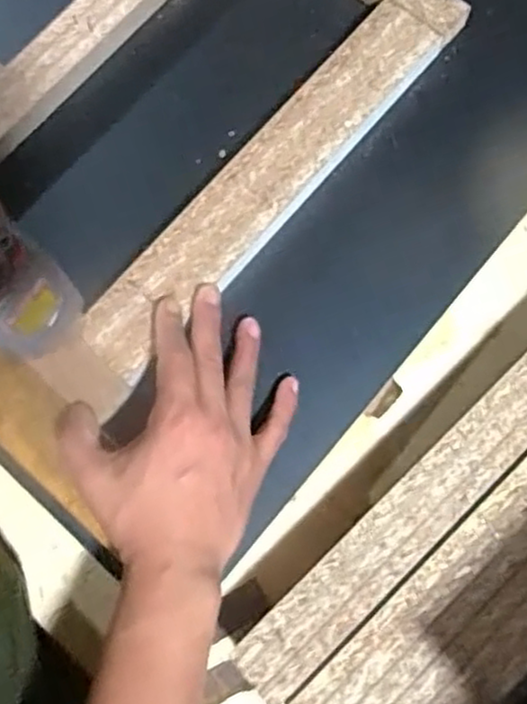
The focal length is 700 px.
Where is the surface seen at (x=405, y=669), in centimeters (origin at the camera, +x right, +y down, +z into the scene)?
(7.5, 16.7, 38.3)

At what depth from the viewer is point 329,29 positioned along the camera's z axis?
50.7cm

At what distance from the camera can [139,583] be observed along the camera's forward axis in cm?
35.7

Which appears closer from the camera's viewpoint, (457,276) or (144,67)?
(457,276)

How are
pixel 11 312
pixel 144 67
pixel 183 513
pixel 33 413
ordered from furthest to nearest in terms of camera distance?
pixel 144 67 > pixel 33 413 > pixel 183 513 > pixel 11 312

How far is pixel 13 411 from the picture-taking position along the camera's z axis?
17.00 inches

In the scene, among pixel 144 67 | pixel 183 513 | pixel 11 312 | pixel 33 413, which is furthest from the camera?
pixel 144 67

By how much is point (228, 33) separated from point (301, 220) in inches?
6.44

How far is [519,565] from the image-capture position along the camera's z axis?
0.388 meters

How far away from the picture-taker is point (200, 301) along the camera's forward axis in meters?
0.427

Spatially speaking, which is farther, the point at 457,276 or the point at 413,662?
the point at 457,276

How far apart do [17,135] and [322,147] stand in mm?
209

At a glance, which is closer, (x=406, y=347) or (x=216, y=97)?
(x=406, y=347)

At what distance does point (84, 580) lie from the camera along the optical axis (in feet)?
1.440

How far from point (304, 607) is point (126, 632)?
0.099 m

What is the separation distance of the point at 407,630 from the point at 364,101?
323 mm

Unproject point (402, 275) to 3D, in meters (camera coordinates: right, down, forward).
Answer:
(0.091, -0.051, 0.453)

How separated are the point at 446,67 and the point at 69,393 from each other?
13.40 inches

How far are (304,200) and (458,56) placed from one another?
15.9 cm

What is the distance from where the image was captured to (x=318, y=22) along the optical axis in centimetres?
51.0

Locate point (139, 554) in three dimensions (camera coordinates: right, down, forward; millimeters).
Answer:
(-63, 101, 364)

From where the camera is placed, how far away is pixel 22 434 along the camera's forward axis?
16.77 inches

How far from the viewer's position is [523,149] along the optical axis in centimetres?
46.4
